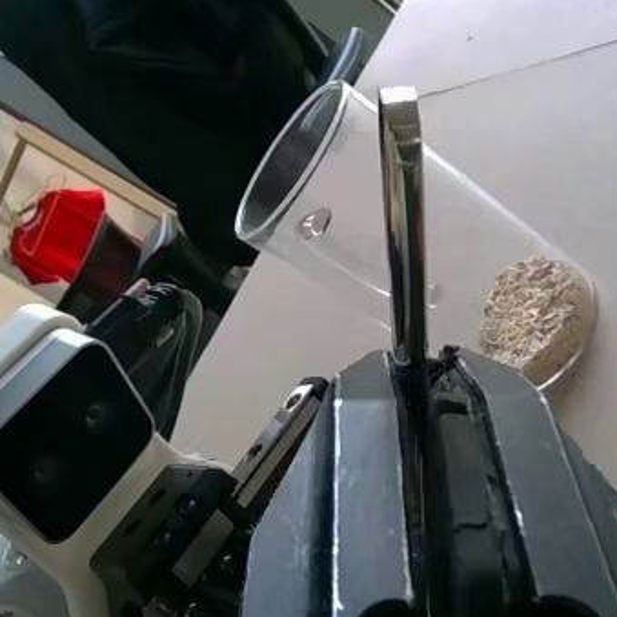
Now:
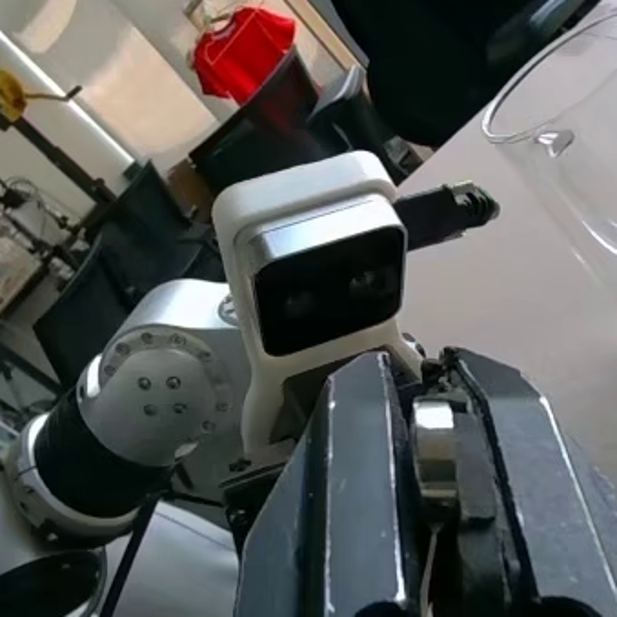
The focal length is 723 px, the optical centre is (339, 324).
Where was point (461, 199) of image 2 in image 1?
moved
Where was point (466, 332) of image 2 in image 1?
hidden
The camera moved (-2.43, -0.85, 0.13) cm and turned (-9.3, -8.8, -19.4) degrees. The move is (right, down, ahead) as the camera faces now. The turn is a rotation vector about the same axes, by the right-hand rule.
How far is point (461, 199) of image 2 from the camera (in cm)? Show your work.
Same point in image 1: it moved, so can't triangulate
Estimated depth ~ 23.9 cm
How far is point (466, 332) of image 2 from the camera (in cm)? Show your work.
Same point in image 1: hidden, so can't triangulate
Estimated depth ~ 40.3 cm
